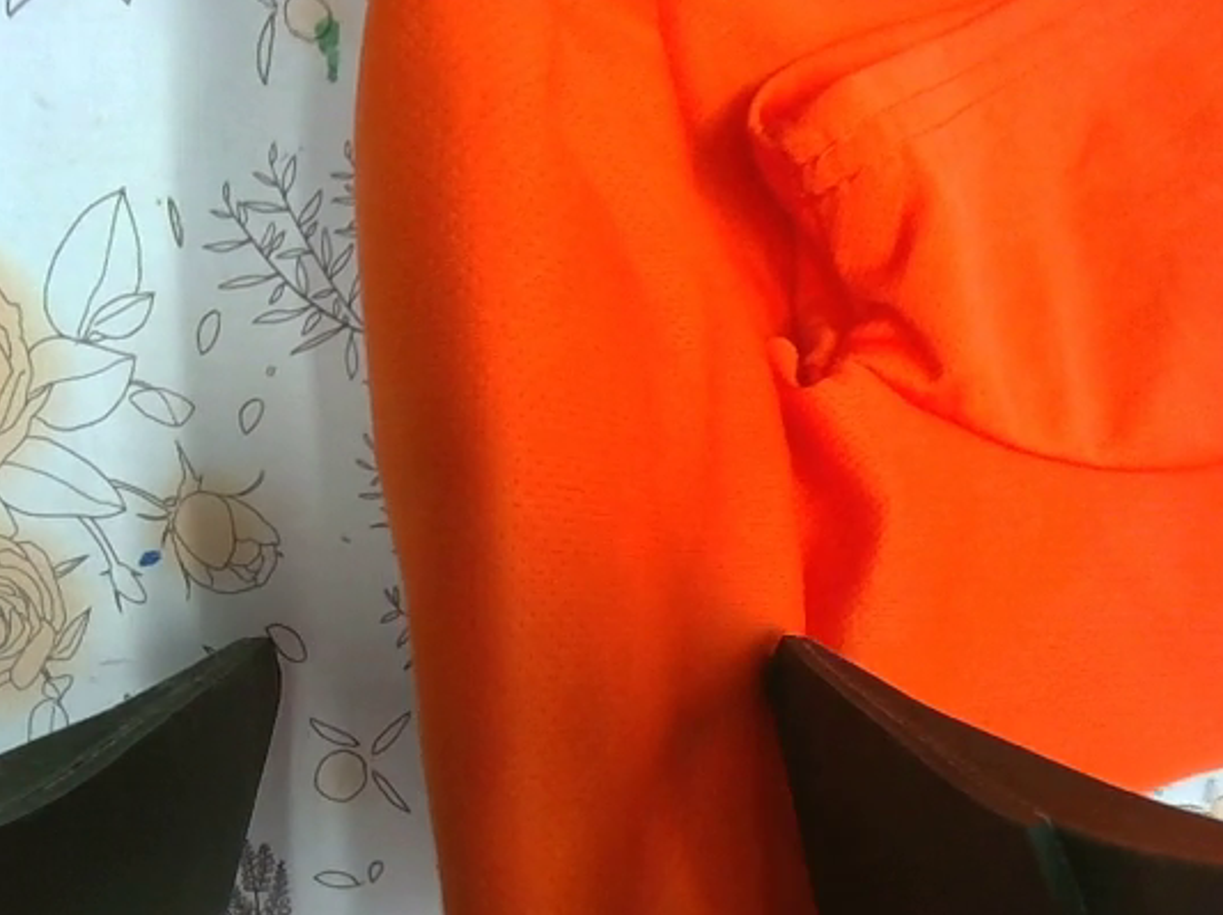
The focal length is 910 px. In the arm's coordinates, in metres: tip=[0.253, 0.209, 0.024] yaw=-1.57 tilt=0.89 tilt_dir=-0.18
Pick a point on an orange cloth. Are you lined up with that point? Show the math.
Orange cloth: pixel (829, 310)
Where the gripper would land if it went straight down: (522, 660)
Gap right in the image ≈ 0.053 m
Gap up in the image ≈ 0.060 m
Image right, in the arm's axes = (cos(yaw), sin(yaw)) = (cos(-1.57), sin(-1.57)) = (0.001, -1.000)
Image up, in the arm's axes = (-sin(yaw), cos(yaw)) = (1.000, 0.001)
Move = gap right × image right + gap up × image up = 0.053 × (0.001, -1.000) + 0.060 × (1.000, 0.001) = (0.060, -0.053) m
Goal = tip + move = (0.253, 0.209) + (0.060, -0.053) = (0.313, 0.156) m
Length of the move = √(0.060² + (-0.053)²) = 0.080 m
Lined up (within 0.02 m)? 0.080 ≥ 0.02, so no
